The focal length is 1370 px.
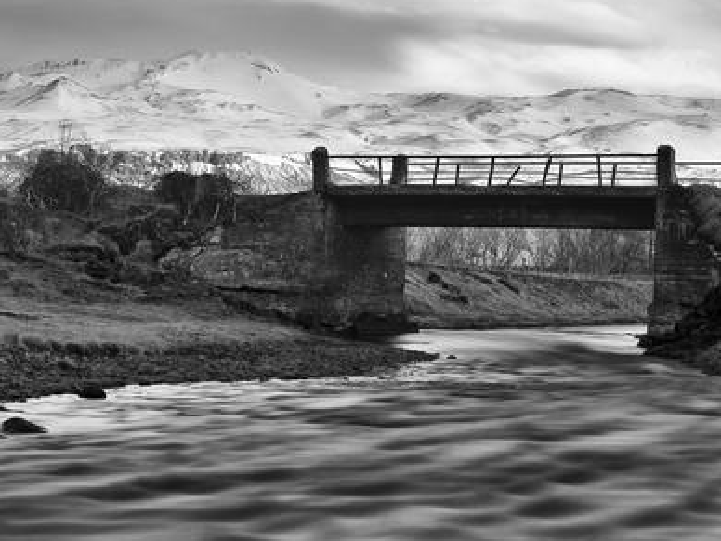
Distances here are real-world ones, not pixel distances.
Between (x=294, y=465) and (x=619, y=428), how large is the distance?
296 inches

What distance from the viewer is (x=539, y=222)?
186ft

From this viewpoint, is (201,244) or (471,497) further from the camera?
(201,244)

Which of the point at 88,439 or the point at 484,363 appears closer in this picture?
the point at 88,439

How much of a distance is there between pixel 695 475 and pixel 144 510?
7421 mm

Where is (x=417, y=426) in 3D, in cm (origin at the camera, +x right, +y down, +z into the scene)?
(98, 268, 2343)

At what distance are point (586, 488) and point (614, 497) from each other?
2.32ft

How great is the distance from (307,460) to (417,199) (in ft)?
132

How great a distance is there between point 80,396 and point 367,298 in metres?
36.6

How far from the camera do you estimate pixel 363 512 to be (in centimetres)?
1513

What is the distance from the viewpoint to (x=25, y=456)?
18.0 meters

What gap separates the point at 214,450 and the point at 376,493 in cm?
403

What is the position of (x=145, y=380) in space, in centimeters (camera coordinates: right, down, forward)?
(-473, 242, 3006)

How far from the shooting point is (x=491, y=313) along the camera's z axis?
78807mm

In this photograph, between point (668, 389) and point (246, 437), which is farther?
point (668, 389)

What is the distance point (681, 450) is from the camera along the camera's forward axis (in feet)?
67.0

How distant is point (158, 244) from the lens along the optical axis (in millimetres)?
62045

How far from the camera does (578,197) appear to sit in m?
55.5

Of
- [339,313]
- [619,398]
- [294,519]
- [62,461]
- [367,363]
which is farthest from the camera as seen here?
[339,313]

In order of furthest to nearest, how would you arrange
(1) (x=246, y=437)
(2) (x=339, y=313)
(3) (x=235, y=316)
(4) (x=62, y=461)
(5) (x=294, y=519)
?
1. (2) (x=339, y=313)
2. (3) (x=235, y=316)
3. (1) (x=246, y=437)
4. (4) (x=62, y=461)
5. (5) (x=294, y=519)

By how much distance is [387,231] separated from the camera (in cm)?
6404

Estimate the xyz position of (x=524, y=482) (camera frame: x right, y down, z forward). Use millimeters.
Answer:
(2088, 2688, 17270)

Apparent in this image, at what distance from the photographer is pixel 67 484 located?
53.3 feet
